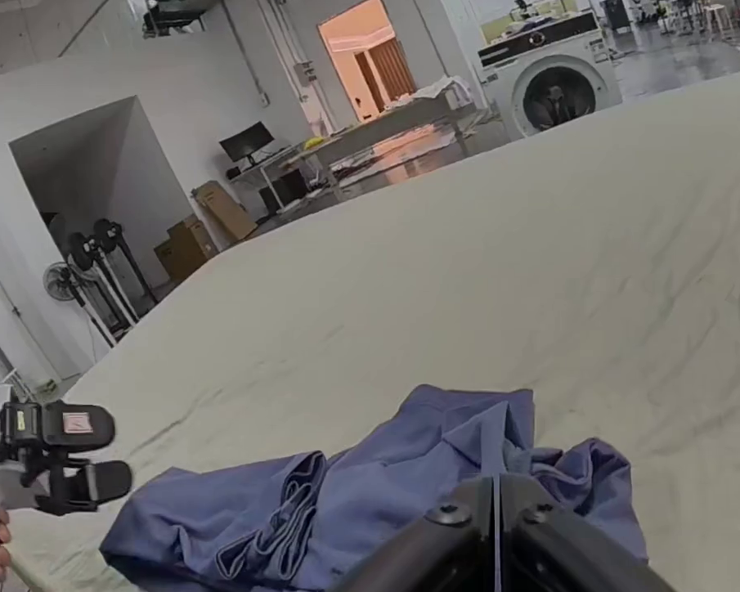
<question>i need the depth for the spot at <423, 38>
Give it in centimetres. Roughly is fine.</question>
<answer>636 cm</answer>
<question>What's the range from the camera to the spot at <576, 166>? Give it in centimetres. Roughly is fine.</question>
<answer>69 cm</answer>
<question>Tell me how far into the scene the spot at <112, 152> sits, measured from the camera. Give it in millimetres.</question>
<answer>5746 mm</answer>
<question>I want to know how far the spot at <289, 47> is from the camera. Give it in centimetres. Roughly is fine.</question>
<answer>669 cm</answer>
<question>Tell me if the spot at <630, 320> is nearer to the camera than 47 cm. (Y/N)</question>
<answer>Y</answer>
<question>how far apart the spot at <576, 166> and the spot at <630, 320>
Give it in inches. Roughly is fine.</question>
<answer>18 in</answer>
